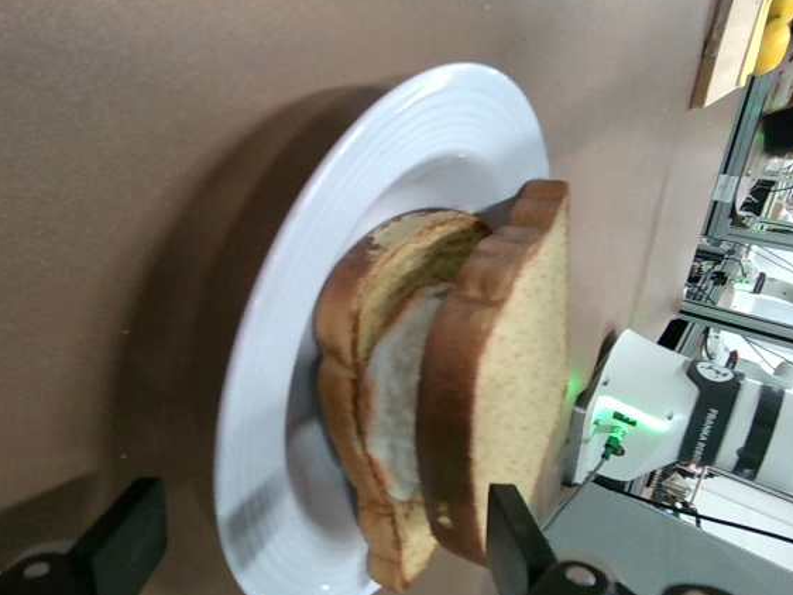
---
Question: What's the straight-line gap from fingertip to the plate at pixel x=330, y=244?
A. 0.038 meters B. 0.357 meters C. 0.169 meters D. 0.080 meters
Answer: D.

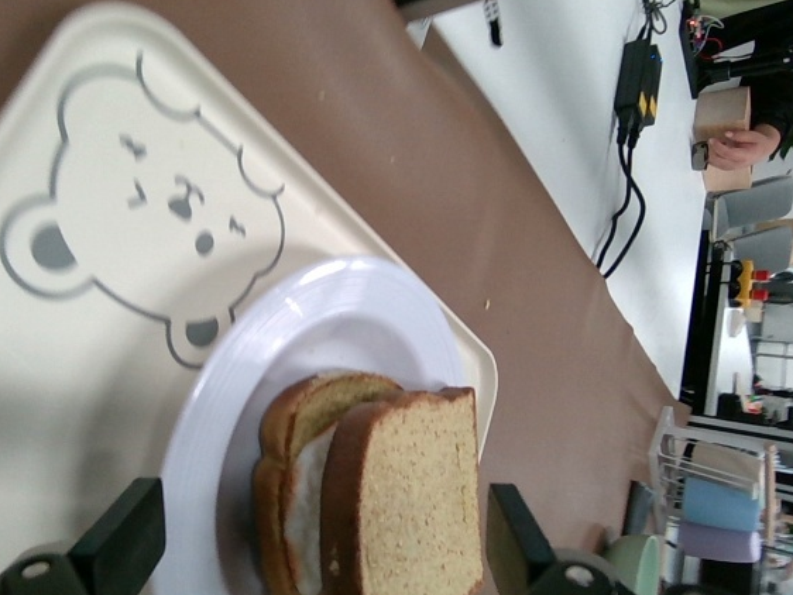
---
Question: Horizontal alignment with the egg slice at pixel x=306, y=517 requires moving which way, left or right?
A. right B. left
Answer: B.

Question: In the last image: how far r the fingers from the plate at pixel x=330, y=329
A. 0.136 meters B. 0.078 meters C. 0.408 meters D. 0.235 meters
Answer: A.

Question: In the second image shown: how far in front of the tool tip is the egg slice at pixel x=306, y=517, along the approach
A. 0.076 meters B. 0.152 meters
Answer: A.

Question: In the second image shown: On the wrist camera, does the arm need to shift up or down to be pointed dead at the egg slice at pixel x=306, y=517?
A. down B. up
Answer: A.

